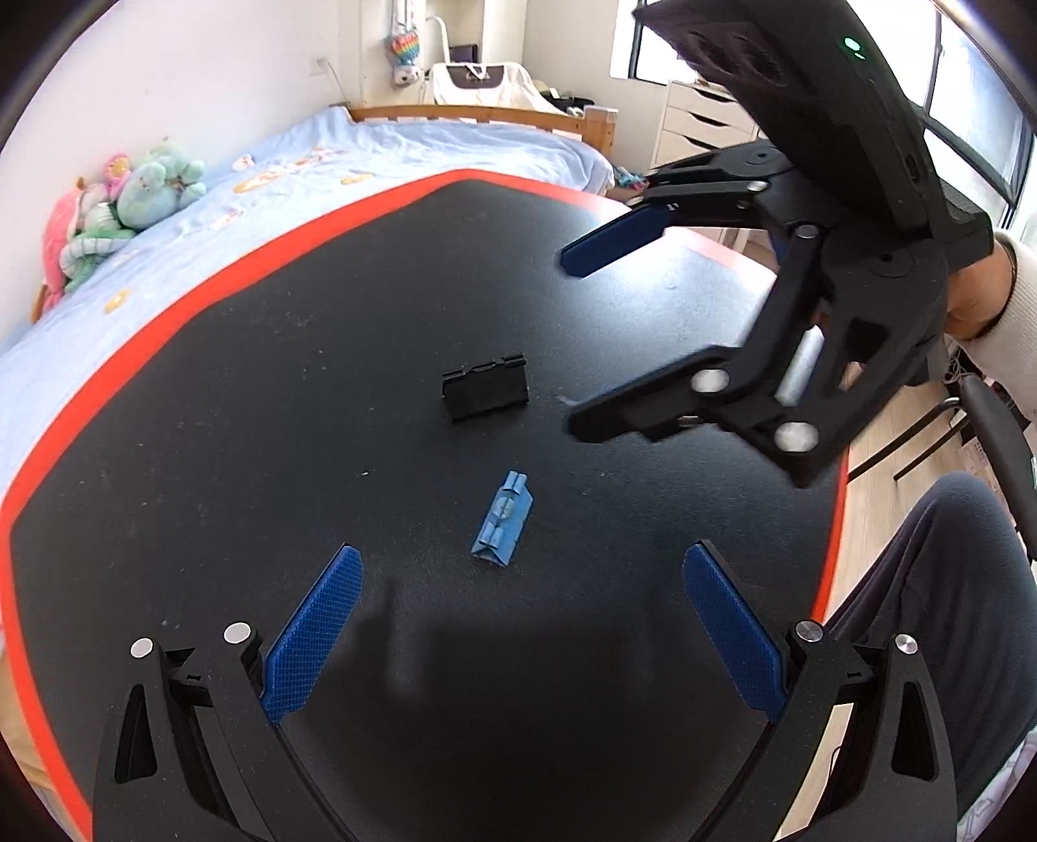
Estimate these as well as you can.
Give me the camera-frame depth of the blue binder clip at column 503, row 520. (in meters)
Around 0.146m.
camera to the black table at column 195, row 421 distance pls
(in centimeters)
I'd estimate 17.9cm.
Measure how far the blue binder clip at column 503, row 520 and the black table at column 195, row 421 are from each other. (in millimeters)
195mm
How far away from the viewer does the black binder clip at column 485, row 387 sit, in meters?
About 0.186m from the camera.
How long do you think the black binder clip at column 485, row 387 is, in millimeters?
around 41mm
